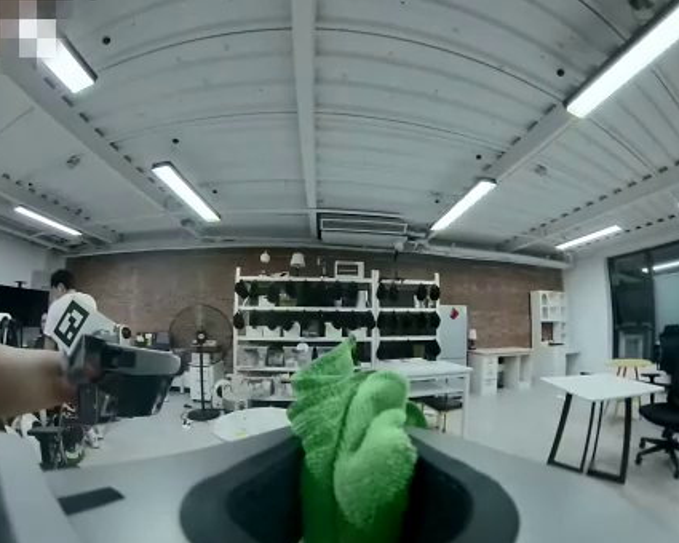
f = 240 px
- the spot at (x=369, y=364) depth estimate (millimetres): 3228
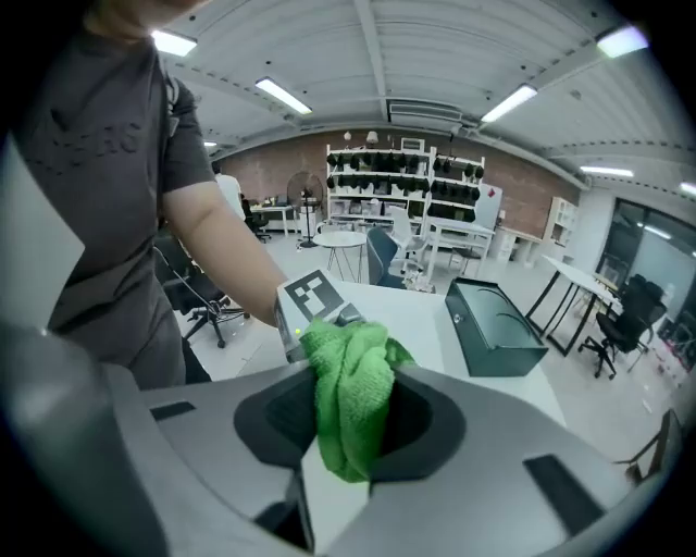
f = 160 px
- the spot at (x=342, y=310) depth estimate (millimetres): 184
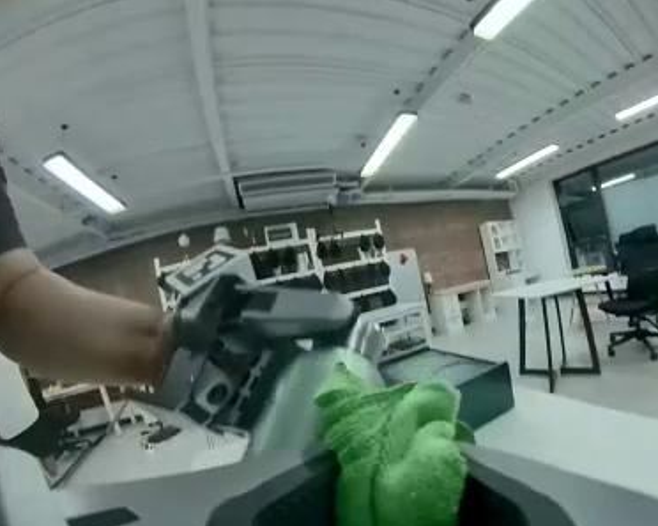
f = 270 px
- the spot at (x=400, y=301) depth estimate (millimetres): 3783
